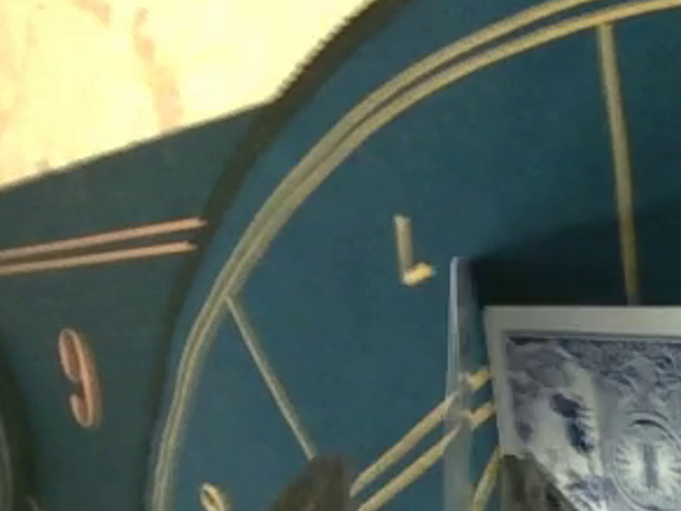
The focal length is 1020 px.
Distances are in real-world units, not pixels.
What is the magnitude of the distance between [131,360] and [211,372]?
0.073 metres

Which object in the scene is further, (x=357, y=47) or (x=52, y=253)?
(x=52, y=253)

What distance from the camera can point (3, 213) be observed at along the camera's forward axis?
0.514 metres

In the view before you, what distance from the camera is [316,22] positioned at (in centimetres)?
27.3

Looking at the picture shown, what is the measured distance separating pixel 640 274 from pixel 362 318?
0.094m

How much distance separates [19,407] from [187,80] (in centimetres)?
27.2

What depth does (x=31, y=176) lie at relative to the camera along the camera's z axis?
1.551 feet

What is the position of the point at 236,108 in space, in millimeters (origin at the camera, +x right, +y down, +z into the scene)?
(-30, -43, 314)

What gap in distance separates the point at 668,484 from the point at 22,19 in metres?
0.359

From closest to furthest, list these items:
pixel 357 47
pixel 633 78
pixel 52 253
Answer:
pixel 633 78
pixel 357 47
pixel 52 253

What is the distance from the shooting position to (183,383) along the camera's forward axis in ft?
1.195

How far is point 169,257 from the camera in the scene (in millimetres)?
365

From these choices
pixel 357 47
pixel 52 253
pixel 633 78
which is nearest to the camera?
pixel 633 78

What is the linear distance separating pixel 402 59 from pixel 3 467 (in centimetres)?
38.3

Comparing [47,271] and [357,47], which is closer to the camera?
[357,47]

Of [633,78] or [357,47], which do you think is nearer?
[633,78]

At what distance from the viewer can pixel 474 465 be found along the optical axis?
9.41 inches

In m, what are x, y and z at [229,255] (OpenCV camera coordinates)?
(-0.034, 0.001, 0.322)

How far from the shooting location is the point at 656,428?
190 mm

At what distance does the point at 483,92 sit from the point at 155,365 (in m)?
0.210

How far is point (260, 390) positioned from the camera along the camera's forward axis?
32.0 cm

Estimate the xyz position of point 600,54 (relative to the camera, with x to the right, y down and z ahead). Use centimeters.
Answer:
(4.9, -3.7, 19.0)

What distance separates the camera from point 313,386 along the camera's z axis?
0.962ft
